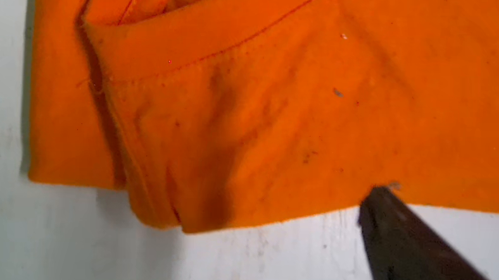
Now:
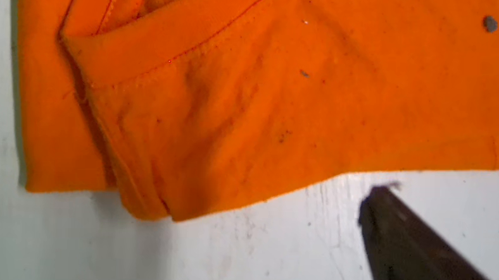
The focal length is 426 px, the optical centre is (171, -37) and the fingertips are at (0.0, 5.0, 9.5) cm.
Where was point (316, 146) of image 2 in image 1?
[342, 170]
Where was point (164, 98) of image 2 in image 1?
[186, 100]
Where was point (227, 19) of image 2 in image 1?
[261, 24]
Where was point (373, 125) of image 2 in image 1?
[405, 155]
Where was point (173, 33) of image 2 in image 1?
[202, 32]
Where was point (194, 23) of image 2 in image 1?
[225, 24]
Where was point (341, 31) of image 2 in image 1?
[381, 52]
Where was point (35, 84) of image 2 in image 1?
[48, 69]
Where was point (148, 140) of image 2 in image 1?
[165, 143]
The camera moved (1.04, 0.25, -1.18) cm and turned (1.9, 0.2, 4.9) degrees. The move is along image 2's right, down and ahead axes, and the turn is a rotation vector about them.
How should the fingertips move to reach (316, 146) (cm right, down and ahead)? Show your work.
Match in image 1: (342, 170)
Lens distortion: small
With the camera's turn undone = (342, 170) rotated by (-1.9, -0.2, -4.9) degrees = (361, 172)
Parallax in x = 361 - 316 = 45 px
Pixels from centre = 361 - 171 = 190 px
Depth = (focal length * move right - pixels from centre * move ahead) / parallax = (426 * 1.04 - 190 * (-1.18)) / 45 = (443.04 - (-224.2)) / 45 = 667.24 / 45 = 14.8 cm
Right of the camera ≈ 5.0 cm
Down from the camera ≈ 6.0 cm
From the fingertips = (right, down, depth) - fingertips = (5.0, 6.0, 14.8) - (0.0, 5.0, 9.5) = (5.0, 1.0, 5.3) cm
If I closed now, would that point be between the fingertips? no
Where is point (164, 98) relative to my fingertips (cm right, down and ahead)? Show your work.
Match in image 1: (186, 100)
Lens distortion: small
With the camera's turn undone = (186, 100) rotated by (-1.9, -0.2, -4.9) degrees = (197, 114)
Parallax in x = 197 - 164 = 33 px
Pixels from centre = 197 - 171 = 26 px
Depth = (focal length * move right - pixels from centre * move ahead) / parallax = (426 * 1.04 - 26 * (-1.18)) / 33 = (443.04 - (-30.68)) / 33 = 473.72 / 33 = 14.4 cm
Right of the camera ≈ -0.2 cm
Down from the camera ≈ 4.3 cm
From the fingertips = (right, down, depth) - fingertips = (-0.2, 4.3, 14.4) - (0.0, 5.0, 9.5) = (-0.2, -0.7, 4.9) cm
If I closed now, would that point be between the fingertips? no
